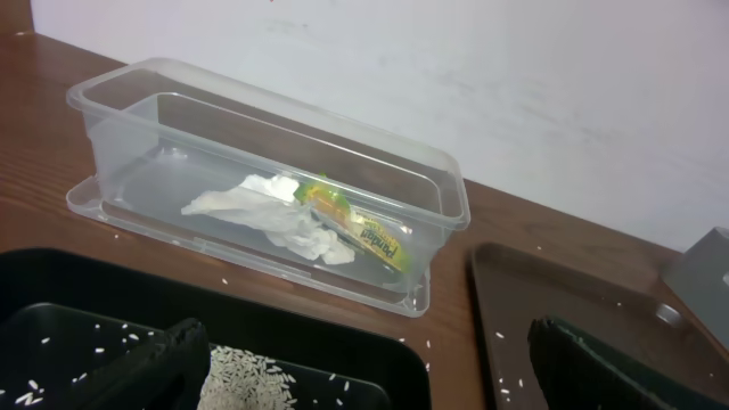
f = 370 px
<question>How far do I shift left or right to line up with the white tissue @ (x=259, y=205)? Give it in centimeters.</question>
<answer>8.7 cm left</answer>
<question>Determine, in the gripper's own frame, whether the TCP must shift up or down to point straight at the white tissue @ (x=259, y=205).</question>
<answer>down</answer>
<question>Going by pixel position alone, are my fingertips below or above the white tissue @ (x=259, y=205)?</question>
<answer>below</answer>
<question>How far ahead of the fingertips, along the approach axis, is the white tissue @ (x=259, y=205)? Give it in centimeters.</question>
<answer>20.0 cm</answer>
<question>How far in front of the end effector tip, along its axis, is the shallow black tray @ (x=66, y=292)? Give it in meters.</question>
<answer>0.118 m</answer>
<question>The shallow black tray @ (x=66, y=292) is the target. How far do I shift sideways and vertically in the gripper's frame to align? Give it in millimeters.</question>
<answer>195 mm left, 83 mm down</answer>
